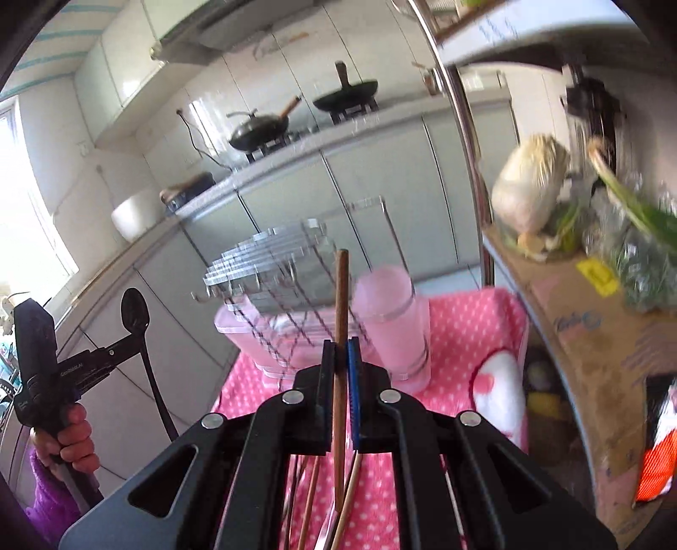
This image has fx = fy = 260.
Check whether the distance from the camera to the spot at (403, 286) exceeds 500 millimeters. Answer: nope
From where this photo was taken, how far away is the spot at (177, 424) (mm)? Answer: 782 millimeters
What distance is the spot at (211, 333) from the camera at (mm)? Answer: 1157 millimeters
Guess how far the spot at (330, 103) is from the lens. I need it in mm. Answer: 940 millimeters
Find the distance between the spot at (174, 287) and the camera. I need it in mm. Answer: 999 millimeters
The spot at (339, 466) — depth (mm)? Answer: 109 millimeters
